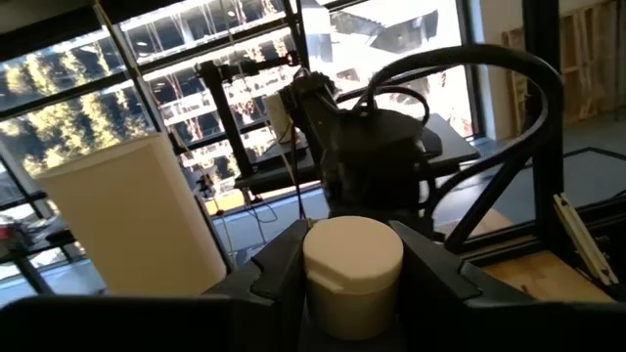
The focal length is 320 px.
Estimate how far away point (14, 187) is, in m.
3.158
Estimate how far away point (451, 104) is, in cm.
323.8
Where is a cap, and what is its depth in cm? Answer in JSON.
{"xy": [353, 266], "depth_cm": 7.9}
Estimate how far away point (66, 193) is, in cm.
37.9
